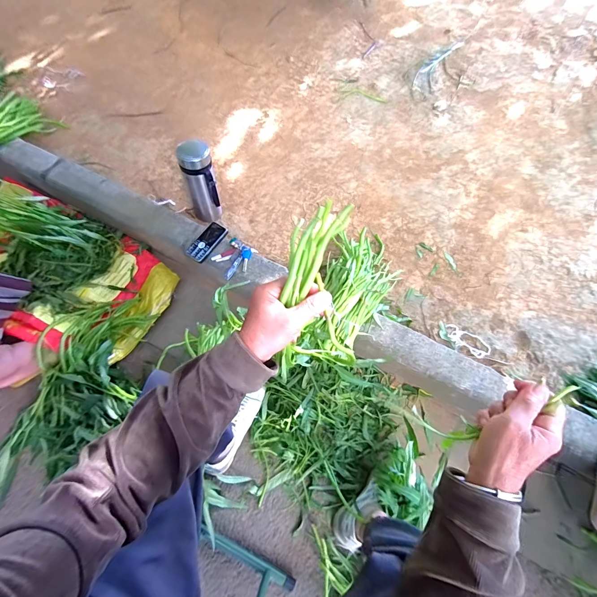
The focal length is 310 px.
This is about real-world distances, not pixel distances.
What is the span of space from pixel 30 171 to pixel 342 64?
1263 millimetres

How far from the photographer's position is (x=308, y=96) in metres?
1.24

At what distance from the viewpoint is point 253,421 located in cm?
78.9

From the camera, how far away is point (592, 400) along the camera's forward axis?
79.4 centimetres

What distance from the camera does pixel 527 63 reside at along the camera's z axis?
140.4 cm

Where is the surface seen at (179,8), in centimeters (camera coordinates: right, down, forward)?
(-55.8, -135.4, 142.9)

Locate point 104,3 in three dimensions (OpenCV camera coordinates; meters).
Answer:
(-0.907, -1.379, 1.431)

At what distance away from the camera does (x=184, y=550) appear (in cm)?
38.3

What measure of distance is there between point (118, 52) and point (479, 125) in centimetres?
153.7

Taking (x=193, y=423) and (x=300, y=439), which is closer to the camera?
(x=193, y=423)

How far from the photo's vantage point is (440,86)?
51.17 inches

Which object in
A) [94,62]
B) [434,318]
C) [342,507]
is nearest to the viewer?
[342,507]

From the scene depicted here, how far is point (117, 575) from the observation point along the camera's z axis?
0.34 metres

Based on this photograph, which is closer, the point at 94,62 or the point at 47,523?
the point at 47,523

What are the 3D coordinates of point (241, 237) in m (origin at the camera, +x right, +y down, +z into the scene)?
(-0.180, -0.191, 0.962)

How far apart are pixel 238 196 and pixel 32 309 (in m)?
0.68

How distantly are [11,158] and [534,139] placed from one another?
1.85m

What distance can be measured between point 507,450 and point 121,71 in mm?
1716

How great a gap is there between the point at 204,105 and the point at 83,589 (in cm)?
138.8

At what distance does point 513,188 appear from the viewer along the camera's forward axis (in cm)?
110.0

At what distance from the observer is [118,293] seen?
916 mm

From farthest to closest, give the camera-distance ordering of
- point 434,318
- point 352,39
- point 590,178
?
point 352,39 > point 590,178 > point 434,318

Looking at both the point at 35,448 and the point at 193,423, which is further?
the point at 35,448
